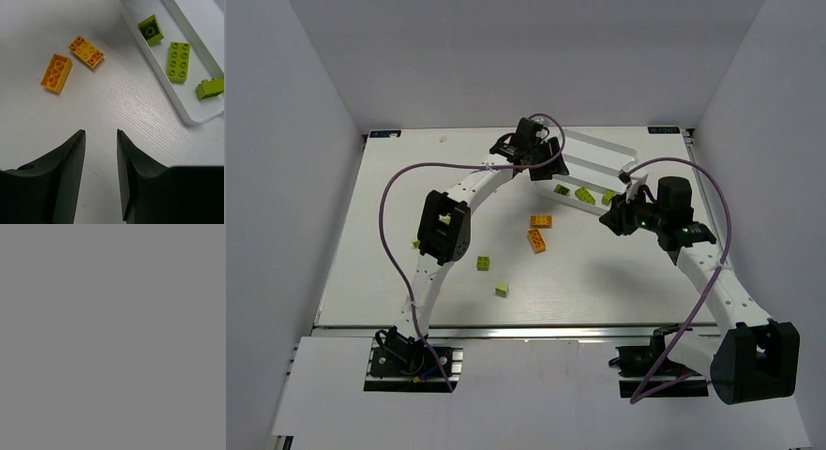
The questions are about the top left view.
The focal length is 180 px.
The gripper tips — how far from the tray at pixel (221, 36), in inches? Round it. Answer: Approximately 12 inches.
